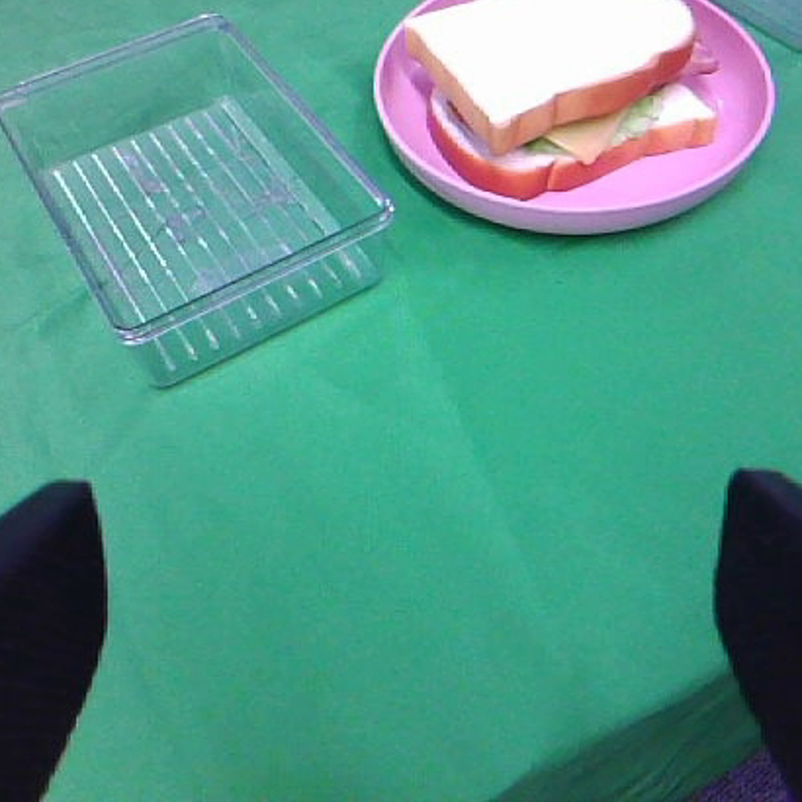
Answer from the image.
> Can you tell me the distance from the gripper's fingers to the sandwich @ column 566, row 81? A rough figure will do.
39 centimetres
